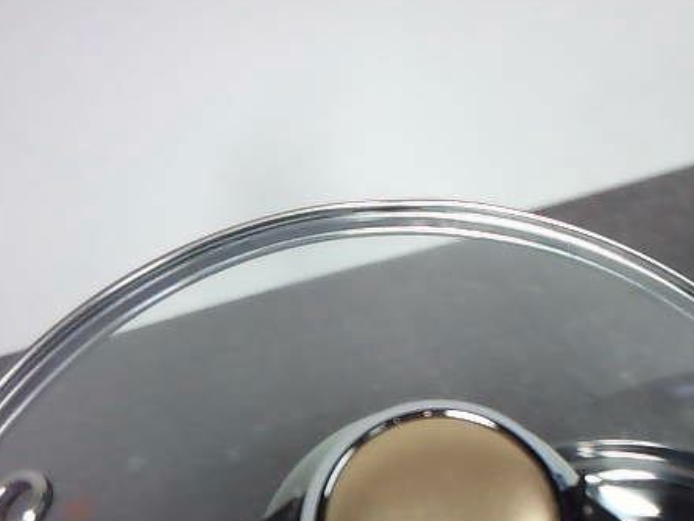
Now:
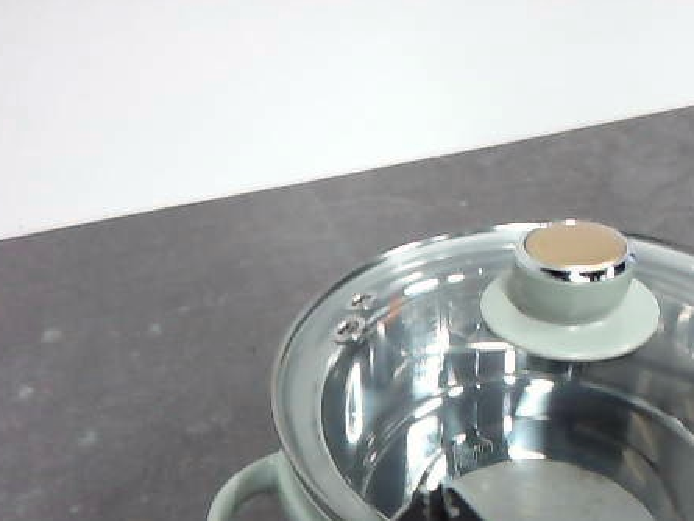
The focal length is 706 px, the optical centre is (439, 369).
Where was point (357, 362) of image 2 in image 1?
out of view
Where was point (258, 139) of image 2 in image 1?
hidden
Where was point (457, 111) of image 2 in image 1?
[535, 171]
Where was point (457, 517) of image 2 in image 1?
on the gripper
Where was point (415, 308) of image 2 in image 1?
hidden
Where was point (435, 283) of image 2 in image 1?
hidden
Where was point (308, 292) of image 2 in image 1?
hidden
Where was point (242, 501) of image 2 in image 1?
out of view
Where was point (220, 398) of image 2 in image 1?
out of view
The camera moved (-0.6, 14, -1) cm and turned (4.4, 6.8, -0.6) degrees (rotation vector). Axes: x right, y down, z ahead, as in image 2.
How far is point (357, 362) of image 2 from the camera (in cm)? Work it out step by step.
Match in image 1: out of view, so can't triangulate
Depth ~ 34.8 cm
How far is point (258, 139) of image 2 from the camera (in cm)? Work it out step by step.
Match in image 1: hidden, so can't triangulate
Depth ~ 74.2 cm
